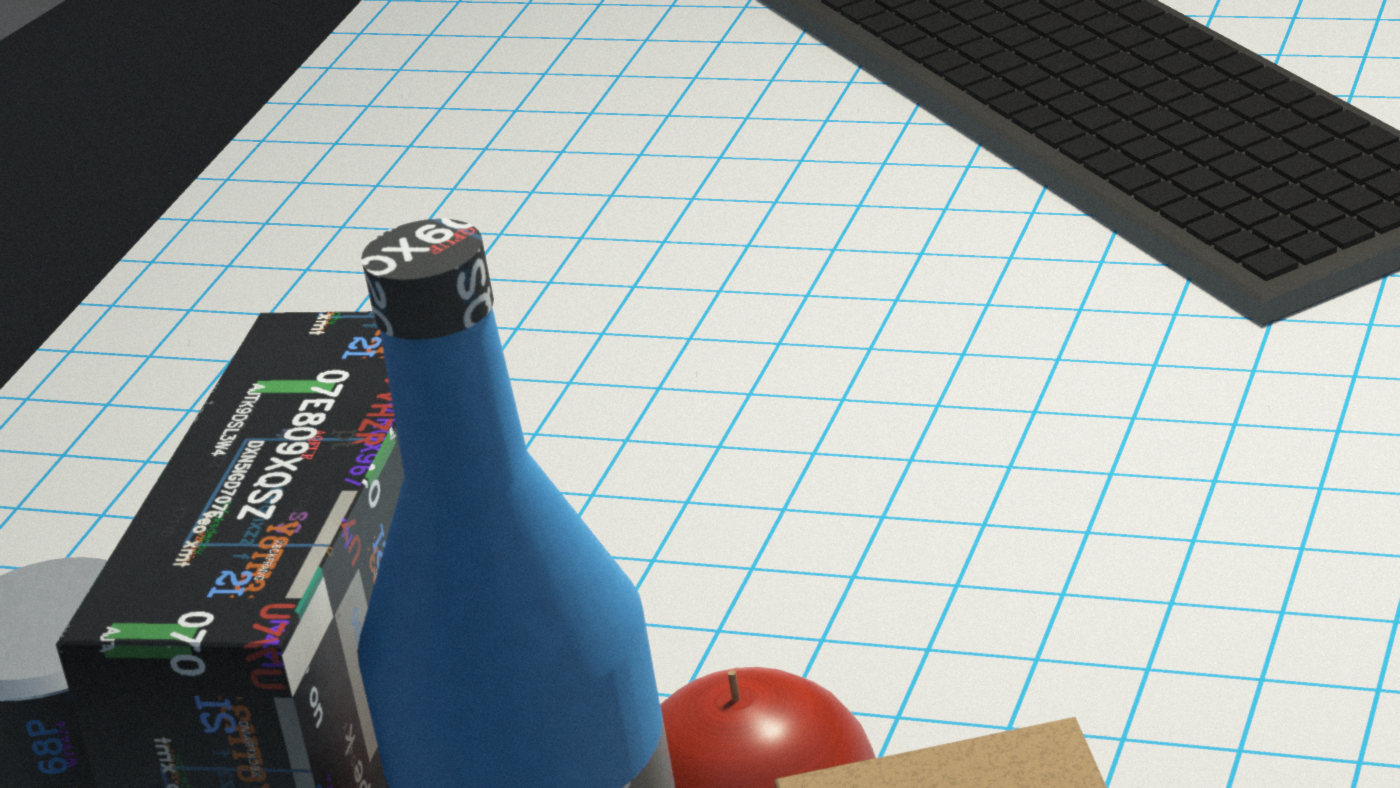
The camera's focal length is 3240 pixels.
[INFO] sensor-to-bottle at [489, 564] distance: 81.2 cm
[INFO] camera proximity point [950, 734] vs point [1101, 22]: point [950, 734]
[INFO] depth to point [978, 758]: 93.6 cm
